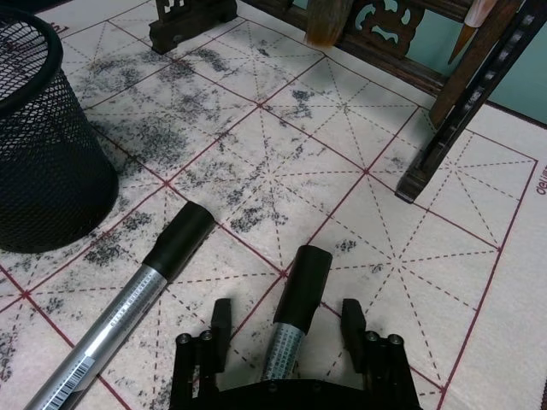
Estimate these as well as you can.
Less than 14 inches between the lens and the pen holder at [44, 137]? (yes/no) yes
If I'm looking through this camera, how far away is the surface at [116, 172], in inches? Reply in plain English. 9.0 inches from the camera.
What is the true 3D distance from the surface at [293, 337] to the surface at [89, 339], in inches? Reply in plain English. approx 3.8 inches
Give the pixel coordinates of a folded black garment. I can't spot any folded black garment.
